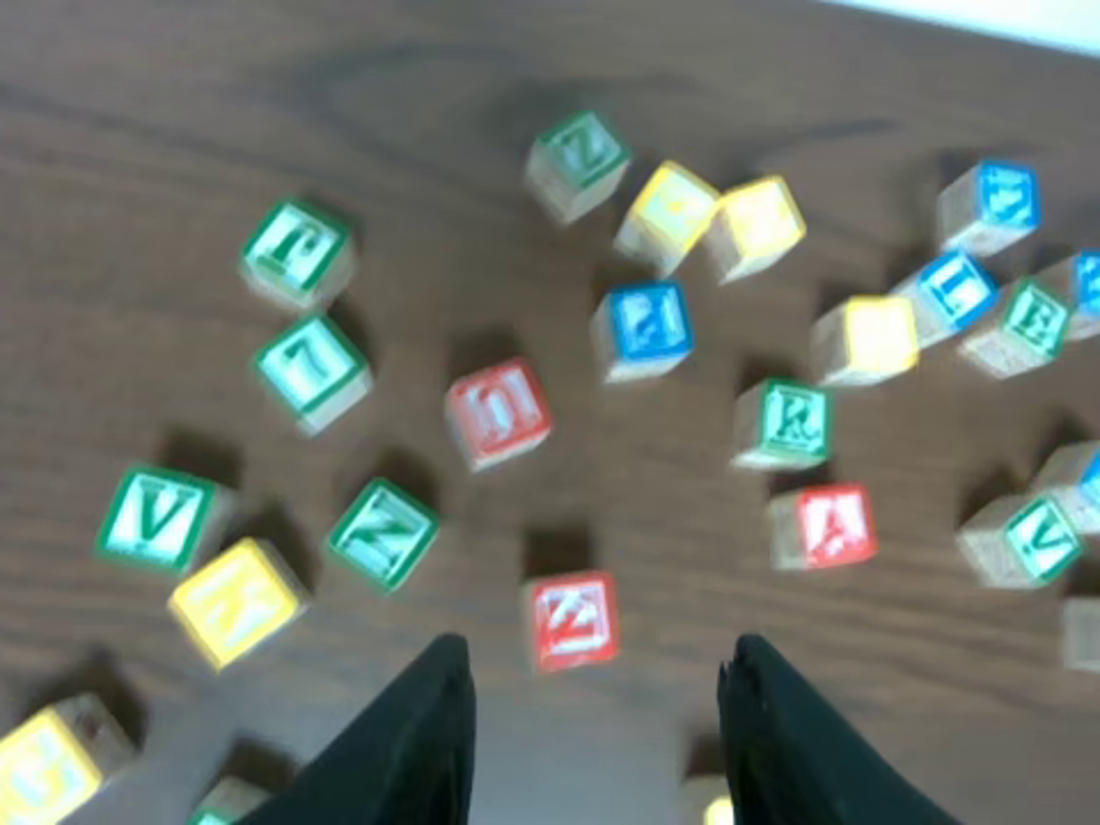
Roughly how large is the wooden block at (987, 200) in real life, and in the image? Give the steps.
Real size ≈ 4.5 cm
Opposite edges: (987, 161), (987, 255)
Apparent size = 255 − 161 = 94 px
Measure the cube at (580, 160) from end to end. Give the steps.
Real size ≈ 4.2 cm
Opposite edges: (538, 195), (613, 135)
Apparent size = √((613 − 538)² + (195 − 135)²) = 96 px
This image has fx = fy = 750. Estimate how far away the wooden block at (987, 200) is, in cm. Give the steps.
Distance from the camera = focal length × real size ÷ apparent size = 750 × 4.5 ÷ 94 = 35.9 cm
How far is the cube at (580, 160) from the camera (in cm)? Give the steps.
Distance from the camera = focal length × real size ÷ apparent size = 750 × 4.2 ÷ 96 = 32.8 cm
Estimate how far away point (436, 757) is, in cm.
7.6
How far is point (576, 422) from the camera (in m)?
0.31
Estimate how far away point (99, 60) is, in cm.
30.6
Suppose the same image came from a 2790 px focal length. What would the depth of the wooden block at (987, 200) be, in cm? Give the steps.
Distance from the camera = focal length × real size ÷ apparent size = 2790 × 4.5 ÷ 94 = 133.6 cm
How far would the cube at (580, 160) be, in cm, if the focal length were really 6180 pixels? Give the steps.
Distance from the camera = focal length × real size ÷ apparent size = 6180 × 4.2 ÷ 96 = 270.4 cm
